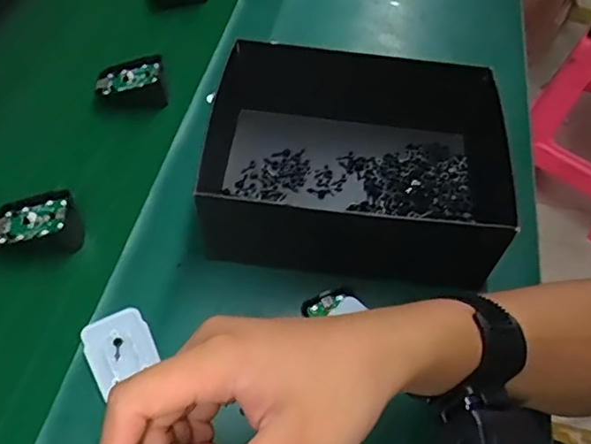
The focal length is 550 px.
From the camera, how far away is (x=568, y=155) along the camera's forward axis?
1.341m

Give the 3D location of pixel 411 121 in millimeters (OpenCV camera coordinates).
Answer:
(115, -100, 547)

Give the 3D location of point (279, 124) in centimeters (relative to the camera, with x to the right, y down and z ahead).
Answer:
(-1.5, -9.6, 54.1)

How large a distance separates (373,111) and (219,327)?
1.143 feet

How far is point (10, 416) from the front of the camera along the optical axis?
391 mm

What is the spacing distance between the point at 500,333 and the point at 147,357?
0.793 feet

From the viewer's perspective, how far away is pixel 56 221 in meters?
0.438

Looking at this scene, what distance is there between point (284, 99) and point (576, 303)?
31.4 cm

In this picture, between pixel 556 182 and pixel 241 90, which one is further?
pixel 556 182

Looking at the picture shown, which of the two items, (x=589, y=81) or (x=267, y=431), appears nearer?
(x=267, y=431)

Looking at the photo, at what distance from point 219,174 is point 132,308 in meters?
0.143

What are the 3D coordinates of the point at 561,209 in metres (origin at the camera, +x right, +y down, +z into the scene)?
(0.722, -0.035, 1.473)

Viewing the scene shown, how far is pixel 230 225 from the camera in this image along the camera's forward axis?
16.25 inches

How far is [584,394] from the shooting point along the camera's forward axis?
365 millimetres

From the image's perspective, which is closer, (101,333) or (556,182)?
(101,333)

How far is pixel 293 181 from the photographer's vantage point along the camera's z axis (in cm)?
50.4

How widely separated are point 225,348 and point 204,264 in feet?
0.708

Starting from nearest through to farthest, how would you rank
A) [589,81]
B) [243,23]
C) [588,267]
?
[243,23], [589,81], [588,267]

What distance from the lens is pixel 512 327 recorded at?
1.022ft

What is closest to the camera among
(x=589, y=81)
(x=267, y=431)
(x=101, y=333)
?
(x=267, y=431)

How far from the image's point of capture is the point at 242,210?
15.52 inches

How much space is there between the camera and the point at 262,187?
0.497 m

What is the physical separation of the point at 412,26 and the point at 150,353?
0.503 m
